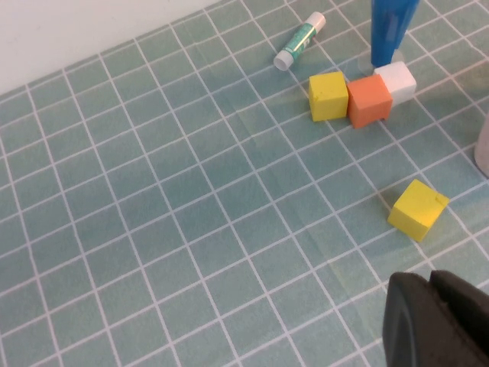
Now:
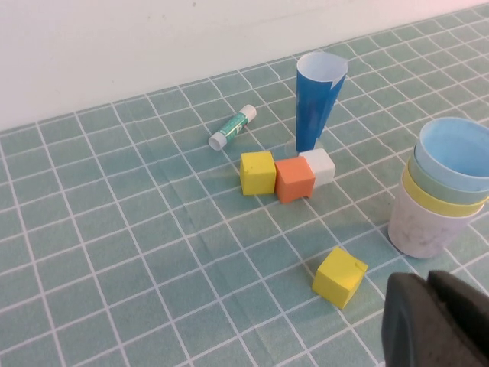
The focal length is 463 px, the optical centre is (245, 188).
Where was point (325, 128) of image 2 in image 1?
[406, 32]
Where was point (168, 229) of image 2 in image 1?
[238, 164]
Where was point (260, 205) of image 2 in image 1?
[332, 131]
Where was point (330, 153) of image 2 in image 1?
[410, 63]
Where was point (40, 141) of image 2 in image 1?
[106, 74]
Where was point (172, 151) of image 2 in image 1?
[236, 76]
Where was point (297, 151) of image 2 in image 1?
[372, 64]
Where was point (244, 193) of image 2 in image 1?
[314, 120]
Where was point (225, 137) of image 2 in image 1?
[292, 55]
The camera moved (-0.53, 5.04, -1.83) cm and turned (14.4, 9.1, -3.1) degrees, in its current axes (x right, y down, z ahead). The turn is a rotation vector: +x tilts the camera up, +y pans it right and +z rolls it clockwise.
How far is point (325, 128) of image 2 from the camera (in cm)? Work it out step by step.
Same point in image 1: (406, 32)
Lens distortion: small
Without the rotation = (406, 32) rotated by (-14.4, -9.1, 3.1) degrees = (326, 164)
Shift in y = 164 - 128 = 36 px
Pixels from centre = 164 - 188 = -24 px
Depth = (focal length * move down - pixels from centre * move ahead) / shift = (463 * 5.04 - (-24) * (-1.83)) / 36 = (2333.52 - 43.92) / 36 = 2289.6 / 36 = 63.6 cm
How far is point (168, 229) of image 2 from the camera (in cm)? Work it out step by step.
Same point in image 1: (238, 164)
Lens distortion: small
Without the rotation = (238, 164) rotated by (-14.4, -9.1, 3.1) degrees = (161, 280)
Shift in y = 280 - 229 = 51 px
Pixels from centre = 280 - 188 = 92 px
Depth = (focal length * move down - pixels from centre * move ahead) / shift = (463 * 5.04 - 92 * (-1.83)) / 51 = (2333.52 - (-168.36)) / 51 = 2501.88 / 51 = 49.1 cm
